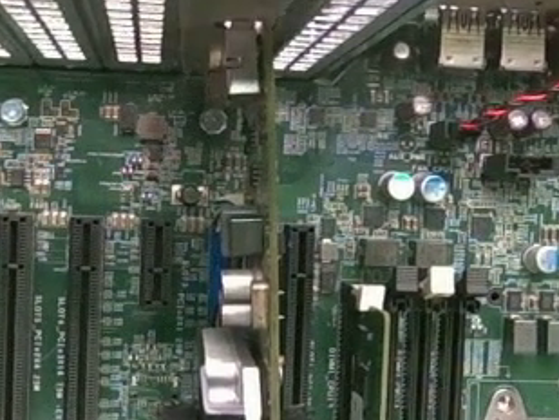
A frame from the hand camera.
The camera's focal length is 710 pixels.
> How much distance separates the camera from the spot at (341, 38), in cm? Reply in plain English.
Measured from the camera, the spot at (341, 38) is 16.1 centimetres away.
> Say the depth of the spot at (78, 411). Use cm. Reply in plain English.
The scene depth at the spot at (78, 411) is 20.4 centimetres.
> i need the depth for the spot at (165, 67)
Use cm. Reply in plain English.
The spot at (165, 67) has a depth from the camera of 20.2 centimetres.
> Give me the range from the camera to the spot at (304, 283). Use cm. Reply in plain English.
The range from the camera to the spot at (304, 283) is 21.1 centimetres.
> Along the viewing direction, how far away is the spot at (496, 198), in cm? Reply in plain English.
From the viewpoint of this photo, the spot at (496, 198) is 22.6 centimetres away.
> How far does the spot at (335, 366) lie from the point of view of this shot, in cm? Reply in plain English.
Relative to the camera, the spot at (335, 366) sits at a depth of 21.8 centimetres.
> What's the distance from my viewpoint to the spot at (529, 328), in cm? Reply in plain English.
Measured from the camera, the spot at (529, 328) is 22.2 centimetres away.
